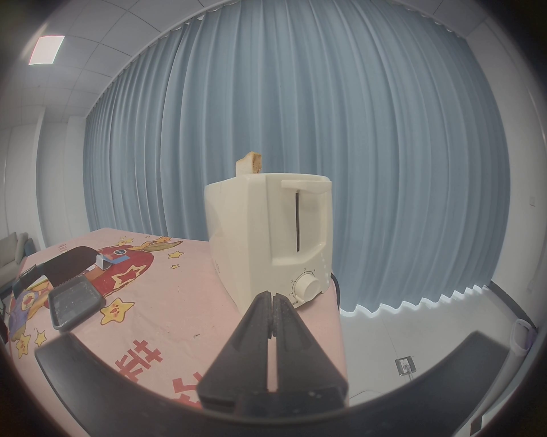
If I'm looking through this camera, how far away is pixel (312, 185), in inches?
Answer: 4.7 in
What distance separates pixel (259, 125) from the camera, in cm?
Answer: 75.0 cm
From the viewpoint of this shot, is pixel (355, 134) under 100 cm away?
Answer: yes
